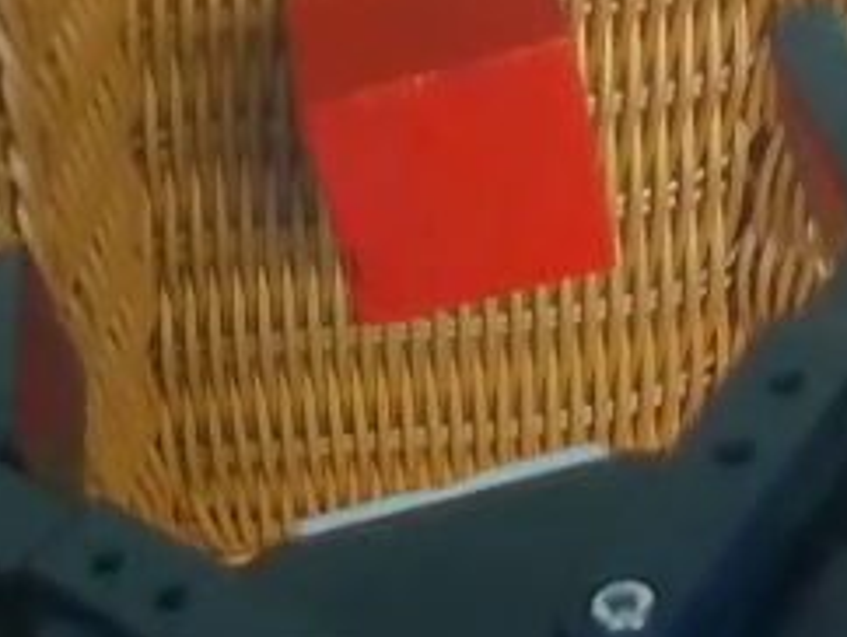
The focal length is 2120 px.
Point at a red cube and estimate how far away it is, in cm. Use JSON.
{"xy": [453, 127], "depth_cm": 38.3}
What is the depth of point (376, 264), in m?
0.400
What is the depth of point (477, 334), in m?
0.472
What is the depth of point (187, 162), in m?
0.448
